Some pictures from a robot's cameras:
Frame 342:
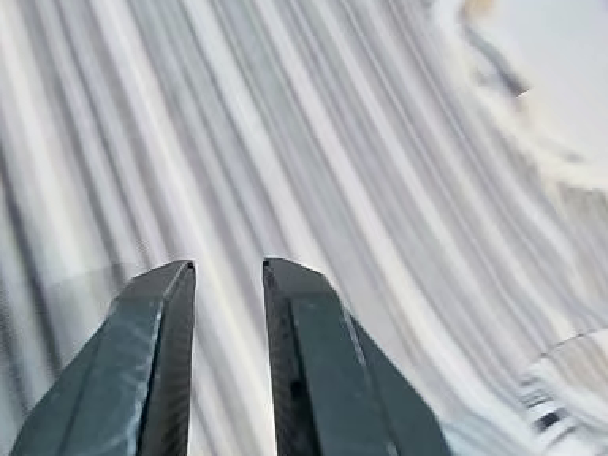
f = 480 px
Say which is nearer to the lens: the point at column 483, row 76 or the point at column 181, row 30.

The point at column 181, row 30

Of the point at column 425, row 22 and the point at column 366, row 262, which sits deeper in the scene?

The point at column 425, row 22

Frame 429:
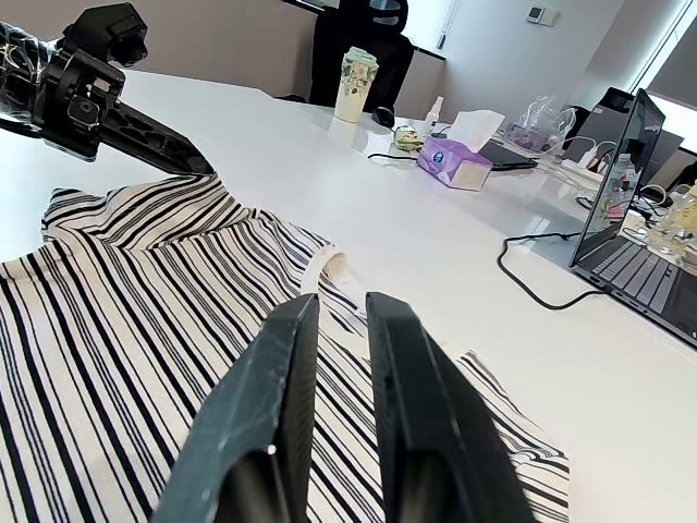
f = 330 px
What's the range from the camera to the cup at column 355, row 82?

About 0.814 m

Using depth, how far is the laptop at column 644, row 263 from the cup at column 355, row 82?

About 0.728 m

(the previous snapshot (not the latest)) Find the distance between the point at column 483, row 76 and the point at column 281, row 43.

About 0.150 m

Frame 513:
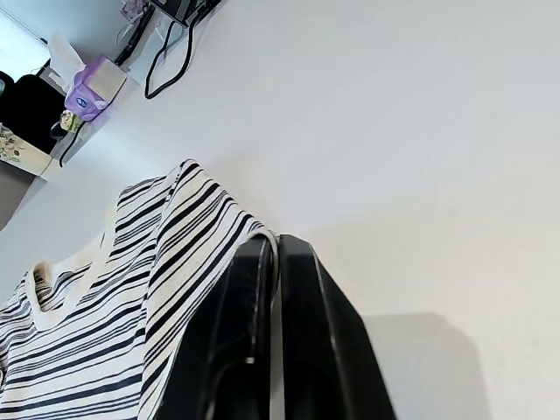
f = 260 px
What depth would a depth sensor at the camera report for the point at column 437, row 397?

About 0.071 m

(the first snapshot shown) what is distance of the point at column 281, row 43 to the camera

About 0.222 m

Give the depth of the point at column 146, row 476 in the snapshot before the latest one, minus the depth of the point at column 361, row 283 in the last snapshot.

0.062 m

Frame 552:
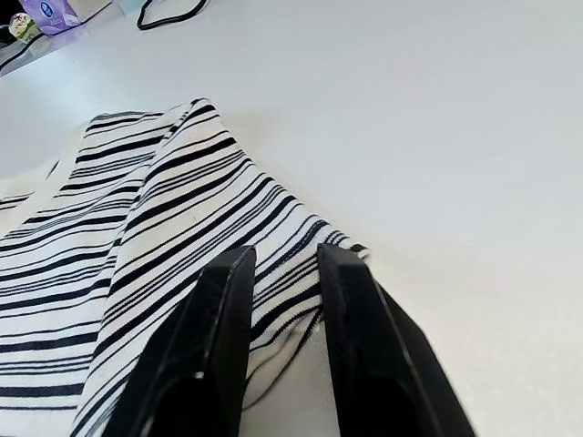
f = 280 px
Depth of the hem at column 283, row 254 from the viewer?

About 0.108 m

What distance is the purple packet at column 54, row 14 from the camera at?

About 0.474 m

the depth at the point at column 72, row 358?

About 0.107 m

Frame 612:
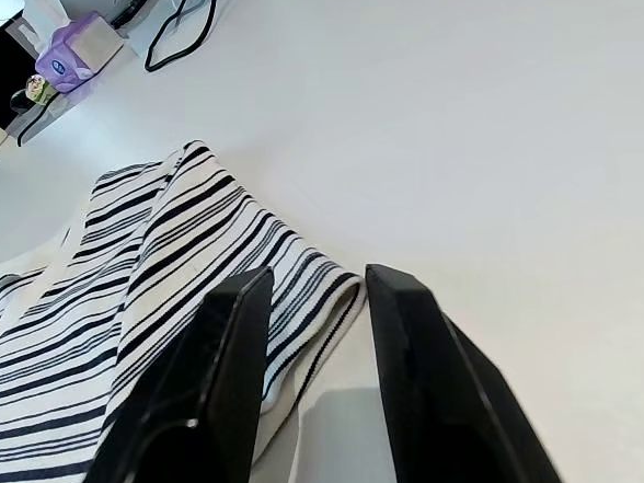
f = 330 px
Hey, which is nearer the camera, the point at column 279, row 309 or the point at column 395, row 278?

The point at column 395, row 278

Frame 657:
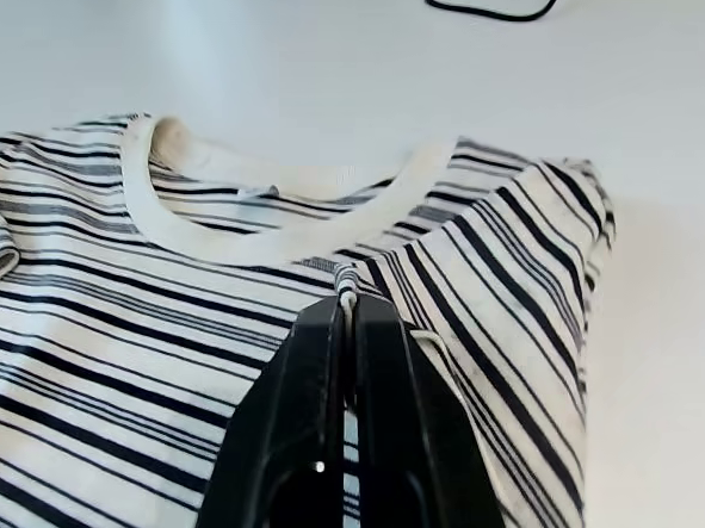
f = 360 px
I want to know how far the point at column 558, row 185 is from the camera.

About 0.146 m

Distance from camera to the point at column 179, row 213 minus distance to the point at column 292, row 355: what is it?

About 0.099 m

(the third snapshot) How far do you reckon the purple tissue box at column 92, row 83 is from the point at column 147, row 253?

About 0.570 m

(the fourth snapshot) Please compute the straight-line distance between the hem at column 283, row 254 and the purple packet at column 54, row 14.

About 0.683 m

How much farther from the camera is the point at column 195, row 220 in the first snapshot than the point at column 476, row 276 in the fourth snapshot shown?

0.067 m

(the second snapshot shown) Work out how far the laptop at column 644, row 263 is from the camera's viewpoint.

About 0.614 m

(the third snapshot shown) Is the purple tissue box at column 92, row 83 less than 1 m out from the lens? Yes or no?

Yes

